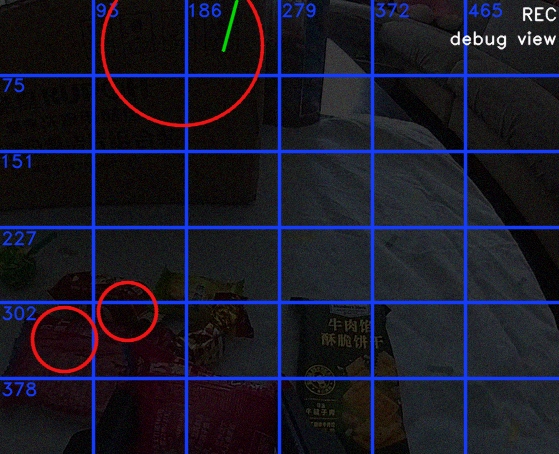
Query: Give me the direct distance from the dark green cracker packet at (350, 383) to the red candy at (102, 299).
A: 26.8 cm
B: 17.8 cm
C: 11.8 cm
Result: C
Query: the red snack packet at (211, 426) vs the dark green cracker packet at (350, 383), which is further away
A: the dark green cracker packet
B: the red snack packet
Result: A
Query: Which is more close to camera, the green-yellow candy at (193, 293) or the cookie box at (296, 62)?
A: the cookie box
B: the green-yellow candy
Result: B
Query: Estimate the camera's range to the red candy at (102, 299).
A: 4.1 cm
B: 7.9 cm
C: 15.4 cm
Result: C
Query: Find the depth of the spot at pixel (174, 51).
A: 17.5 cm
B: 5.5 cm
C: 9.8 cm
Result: A
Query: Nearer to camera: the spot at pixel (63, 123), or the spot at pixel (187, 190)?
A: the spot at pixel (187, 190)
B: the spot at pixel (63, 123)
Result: B
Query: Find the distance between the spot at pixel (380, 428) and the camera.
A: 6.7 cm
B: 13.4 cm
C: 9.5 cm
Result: B
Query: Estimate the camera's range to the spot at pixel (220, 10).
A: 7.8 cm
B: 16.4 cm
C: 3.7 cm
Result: B
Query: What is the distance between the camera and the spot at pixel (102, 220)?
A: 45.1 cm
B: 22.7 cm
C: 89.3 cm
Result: B
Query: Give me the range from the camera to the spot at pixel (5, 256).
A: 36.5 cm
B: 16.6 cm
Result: B
